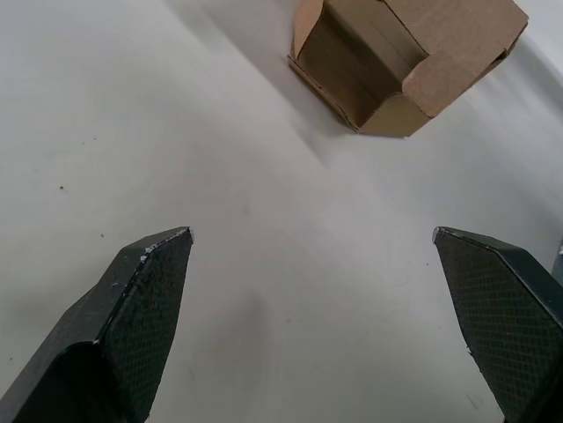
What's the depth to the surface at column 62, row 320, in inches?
Approximately 2.4 inches.
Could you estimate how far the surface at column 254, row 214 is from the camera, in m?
Maybe 0.143 metres.
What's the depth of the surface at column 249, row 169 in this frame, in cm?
It's 15.1 centimetres away.
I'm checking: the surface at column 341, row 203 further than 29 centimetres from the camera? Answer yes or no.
No
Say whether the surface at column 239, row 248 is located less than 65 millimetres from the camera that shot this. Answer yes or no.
No
